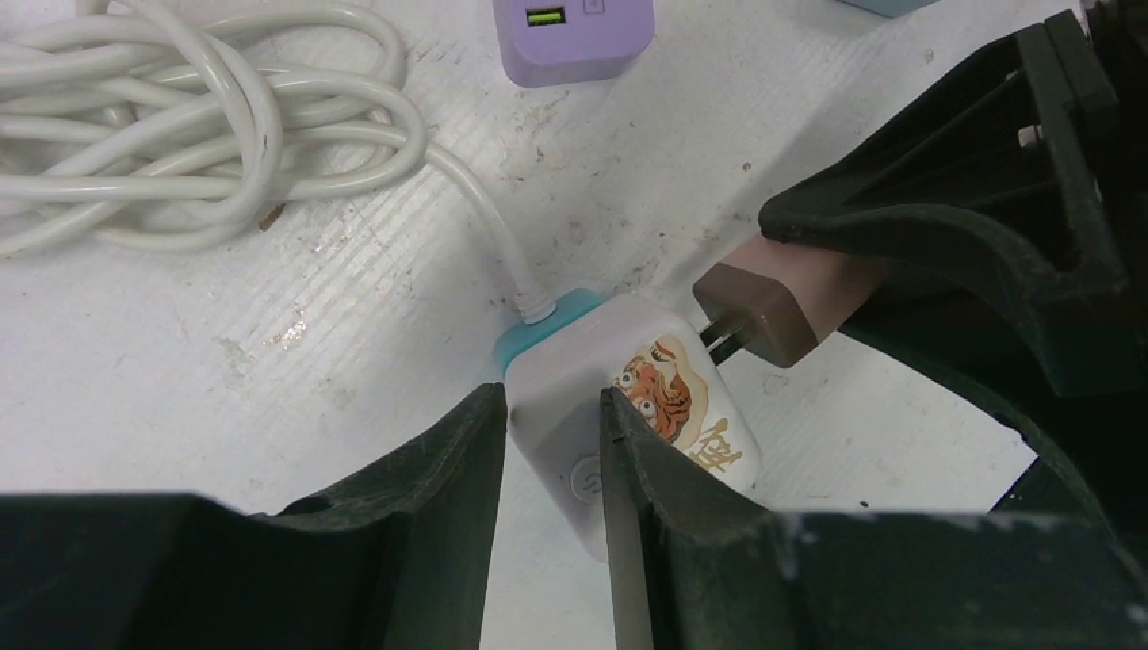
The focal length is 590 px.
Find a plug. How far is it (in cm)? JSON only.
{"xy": [779, 294], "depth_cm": 16.7}
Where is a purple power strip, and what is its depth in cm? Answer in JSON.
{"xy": [571, 41], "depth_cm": 19.0}
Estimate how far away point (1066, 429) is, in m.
0.123
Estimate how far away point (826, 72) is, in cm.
23.9
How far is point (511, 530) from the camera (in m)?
0.251
